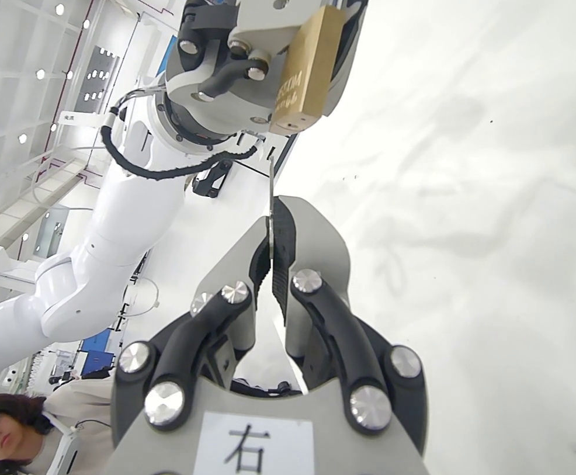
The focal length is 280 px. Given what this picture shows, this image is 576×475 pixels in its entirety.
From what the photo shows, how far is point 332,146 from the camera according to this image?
433 millimetres

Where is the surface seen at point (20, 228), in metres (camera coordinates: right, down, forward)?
(-4.563, -0.123, 4.158)

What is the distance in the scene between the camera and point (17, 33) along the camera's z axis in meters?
3.13

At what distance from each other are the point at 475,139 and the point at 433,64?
121mm

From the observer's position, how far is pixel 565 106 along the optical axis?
0.635ft

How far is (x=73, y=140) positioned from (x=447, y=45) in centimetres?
664.3

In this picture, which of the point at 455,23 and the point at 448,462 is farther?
the point at 455,23

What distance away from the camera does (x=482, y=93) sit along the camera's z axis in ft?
0.82

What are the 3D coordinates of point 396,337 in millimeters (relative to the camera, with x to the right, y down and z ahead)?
(99, 89, 267)

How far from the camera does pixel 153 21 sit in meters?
4.70

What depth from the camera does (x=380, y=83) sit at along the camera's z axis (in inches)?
14.73

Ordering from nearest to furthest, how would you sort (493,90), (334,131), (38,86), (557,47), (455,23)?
(557,47) → (493,90) → (455,23) → (334,131) → (38,86)

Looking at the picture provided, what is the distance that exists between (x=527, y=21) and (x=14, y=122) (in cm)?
618.3

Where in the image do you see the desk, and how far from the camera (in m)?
(494,95), 0.241 m

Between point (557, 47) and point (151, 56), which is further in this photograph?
point (151, 56)

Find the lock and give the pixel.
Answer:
[309,68]

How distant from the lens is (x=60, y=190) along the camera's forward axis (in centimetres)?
474.8

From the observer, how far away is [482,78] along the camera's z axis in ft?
0.83

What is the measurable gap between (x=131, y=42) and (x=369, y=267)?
21.633 feet
